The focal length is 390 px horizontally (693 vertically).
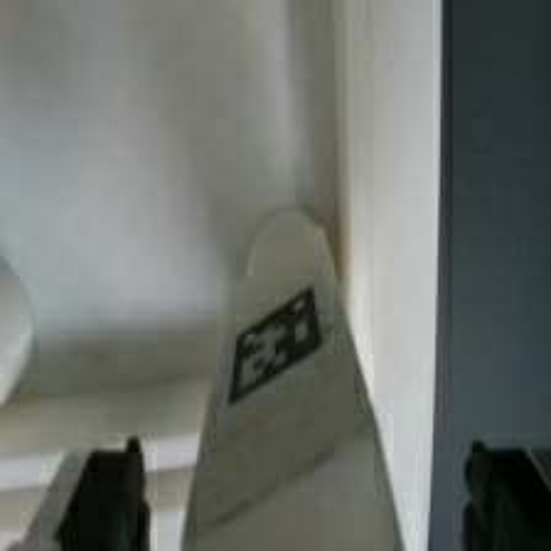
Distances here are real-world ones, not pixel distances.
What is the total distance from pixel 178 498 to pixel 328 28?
0.102 metres

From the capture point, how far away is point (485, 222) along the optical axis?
0.488 feet

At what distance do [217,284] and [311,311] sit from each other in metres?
0.062

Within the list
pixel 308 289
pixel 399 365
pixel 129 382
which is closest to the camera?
pixel 308 289

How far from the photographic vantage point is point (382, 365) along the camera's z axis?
126 millimetres

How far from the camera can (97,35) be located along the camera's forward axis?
130 millimetres

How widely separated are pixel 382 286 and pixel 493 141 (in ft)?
0.196

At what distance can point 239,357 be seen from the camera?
0.294ft

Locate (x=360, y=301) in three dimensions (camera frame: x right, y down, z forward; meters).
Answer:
(0.025, 0.005, 0.122)

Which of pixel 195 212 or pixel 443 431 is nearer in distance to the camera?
pixel 195 212

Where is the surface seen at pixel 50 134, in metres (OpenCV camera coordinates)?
(-0.079, -0.027, 0.135)

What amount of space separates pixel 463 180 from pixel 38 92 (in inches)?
5.99

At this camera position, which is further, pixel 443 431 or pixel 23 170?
pixel 443 431

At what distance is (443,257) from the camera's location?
0.493 ft

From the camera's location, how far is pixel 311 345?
0.080 m

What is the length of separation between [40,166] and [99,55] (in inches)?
1.22

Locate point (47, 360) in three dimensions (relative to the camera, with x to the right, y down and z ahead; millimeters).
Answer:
(-87, 19, 147)

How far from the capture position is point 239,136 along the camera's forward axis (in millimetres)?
137

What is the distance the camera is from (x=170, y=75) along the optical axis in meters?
0.133

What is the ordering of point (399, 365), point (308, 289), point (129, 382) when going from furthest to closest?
point (129, 382)
point (399, 365)
point (308, 289)

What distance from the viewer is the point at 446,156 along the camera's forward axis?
144mm

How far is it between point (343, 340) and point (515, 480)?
3.5cm
